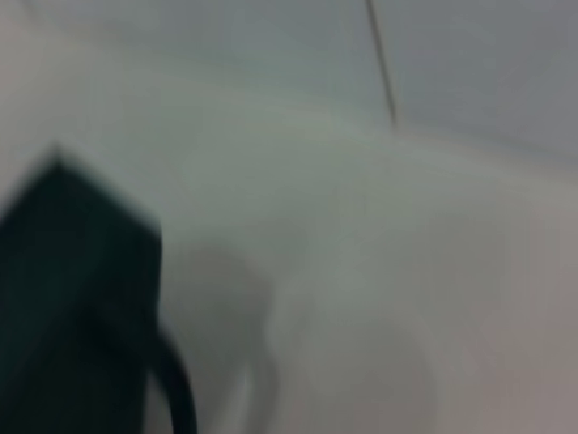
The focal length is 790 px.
Q: What's the distance to the spot at pixel [374, 273] from the camera position in mm? Answer in a sentence.
A: Measured from the camera, the spot at pixel [374, 273] is 441mm away.
Q: Camera-to-spot at pixel [34, 21] range in mm? Answer in a sentence.
A: From where the picture was taken, the spot at pixel [34, 21] is about 667mm away.
Q: Say which is nearer to the lens: the spot at pixel [256, 97] or the spot at pixel [381, 433]. Answer in a sentence.
A: When the spot at pixel [256, 97] and the spot at pixel [381, 433] are compared by distance to the camera, the closer is the spot at pixel [381, 433].
Q: Tell me if the spot at pixel [467, 432] is beyond 200mm from the camera. True or false?
A: True.
Q: Please estimate how far the spot at pixel [467, 432] lies from the spot at pixel [374, 273]. Report lengths in mm. Answer in a sentence.
A: distance from the spot at pixel [467, 432] to the spot at pixel [374, 273] is roughly 102mm
